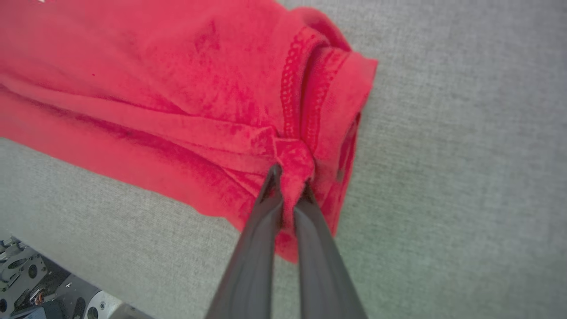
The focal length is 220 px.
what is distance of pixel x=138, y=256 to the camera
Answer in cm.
around 12.4 cm

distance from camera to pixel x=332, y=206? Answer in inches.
around 3.8 in

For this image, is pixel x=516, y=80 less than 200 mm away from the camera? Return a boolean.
true

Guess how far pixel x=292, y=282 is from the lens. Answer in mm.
around 104 mm

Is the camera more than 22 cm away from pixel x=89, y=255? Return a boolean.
false

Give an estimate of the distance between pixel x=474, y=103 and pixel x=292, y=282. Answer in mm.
around 118 mm

